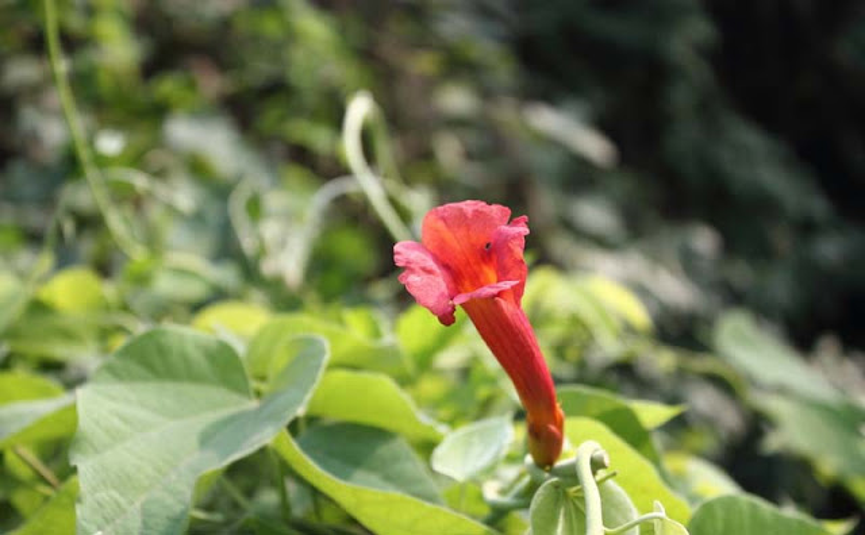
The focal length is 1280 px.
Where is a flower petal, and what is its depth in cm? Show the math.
Pixel: (465, 241)
Endpoints: (458, 203), (472, 291)
Size in the image = √((472 - 458)² + (291 - 203)²) = 89 px
True size ≈ 2.1 cm
Depth = focal length · true size / size in the image = 1280 · 2.1 / 89 = 30.2 cm
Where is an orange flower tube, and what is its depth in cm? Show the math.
Pixel: (488, 300)
Endpoints: (439, 208), (558, 454)
Size in the image = √((558 - 439)² + (454 - 208)²) = 273 px
True size ≈ 6.5 cm
Depth = focal length · true size / size in the image = 1280 · 6.5 / 273 = 30.5 cm
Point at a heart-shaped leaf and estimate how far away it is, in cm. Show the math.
Pixel: (372, 404)
Endpoints: (316, 388), (445, 428)
Size in the image = √((445 - 316)² + (428 - 388)²) = 135 px
True size ≈ 3.6 cm
Depth = focal length · true size / size in the image = 1280 · 3.6 / 135 = 34.1 cm
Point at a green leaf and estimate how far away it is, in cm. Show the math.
Pixel: (334, 335)
Endpoints: (253, 338), (400, 355)
Size in the image = √((400 - 253)² + (355 - 338)²) = 148 px
True size ≈ 4.4 cm
Depth = focal length · true size / size in the image = 1280 · 4.4 / 148 = 38.1 cm
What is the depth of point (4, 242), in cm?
58.1
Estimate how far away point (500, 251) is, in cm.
30.1
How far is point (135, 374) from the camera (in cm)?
33.2
